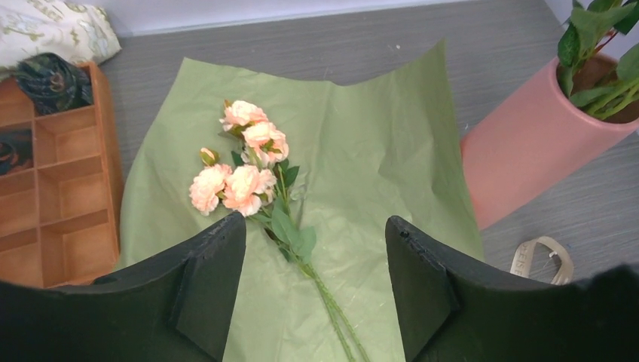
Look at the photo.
### How long is the flower at (207, 186)?
0.07 meters end to end.

### The peach bloom at (243, 113) is how far from the camera?
I'd say 0.47 meters.

### Depth reading at the wooden tray?
It's about 0.47 meters away.

